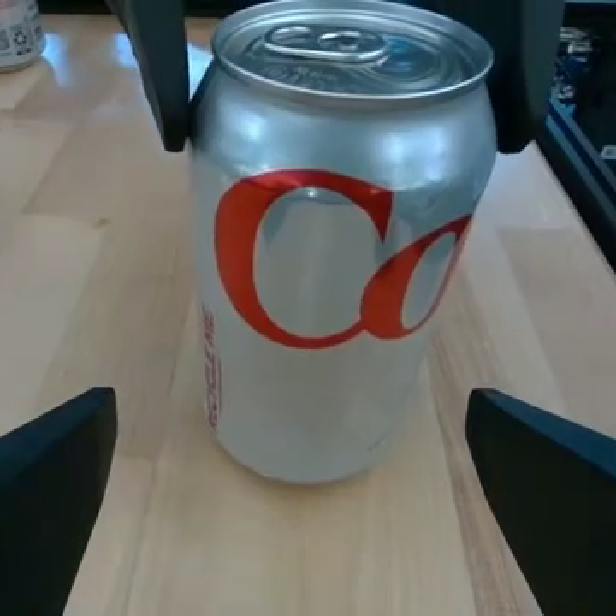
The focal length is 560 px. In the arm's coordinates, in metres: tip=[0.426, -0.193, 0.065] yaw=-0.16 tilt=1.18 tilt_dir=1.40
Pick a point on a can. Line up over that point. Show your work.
Can: pixel (344, 122)
Where the gripper would land: (265, 562)
Error right in the image: about 0.006 m
Error up in the image: about 0.025 m
Image right, in the arm's axes = (cos(yaw), sin(yaw)) = (cos(-0.16), sin(-0.16)) = (0.987, -0.159)
Image up, in the arm's axes = (-sin(yaw), cos(yaw)) = (0.159, 0.987)
Move = error right * image right + error up * image up = 0.006 * (0.987, -0.159) + 0.025 * (0.159, 0.987) = (0.010, 0.024) m
Target = tip + move = (0.426, -0.193) + (0.010, 0.024) = (0.436, -0.169) m
Length of the move = sqrt(0.010^2 + 0.024^2) = 0.026 m
Already lined up (within 0.02 m)? 0.026 >= 0.02, so no
